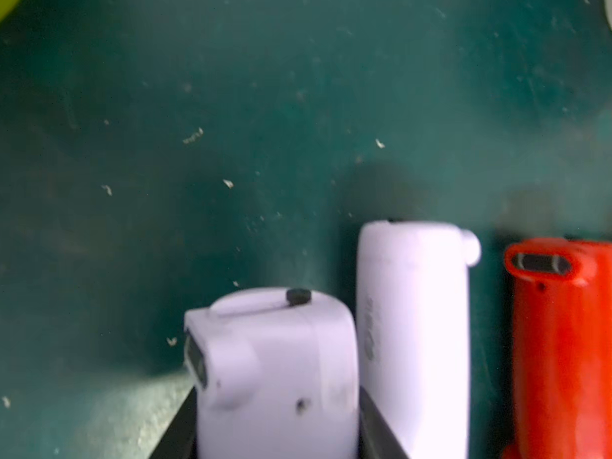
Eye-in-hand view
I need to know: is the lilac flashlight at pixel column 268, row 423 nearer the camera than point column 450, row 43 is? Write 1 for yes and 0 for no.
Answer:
1
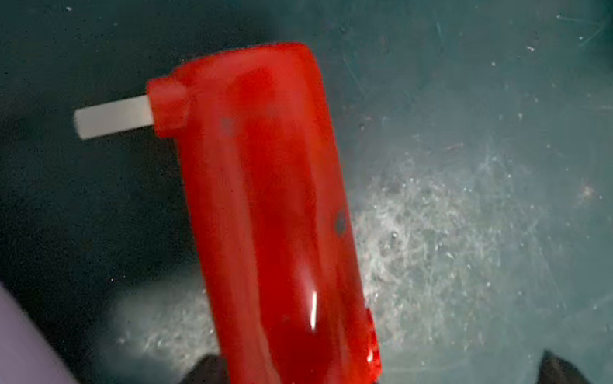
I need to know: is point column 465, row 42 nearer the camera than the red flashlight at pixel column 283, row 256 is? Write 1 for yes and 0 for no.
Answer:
0
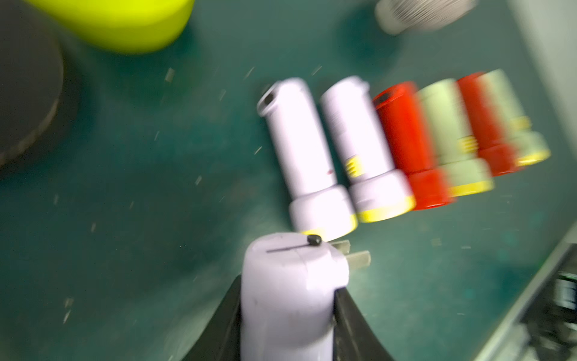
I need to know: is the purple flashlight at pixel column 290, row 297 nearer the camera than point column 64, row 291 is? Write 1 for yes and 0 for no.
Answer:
1
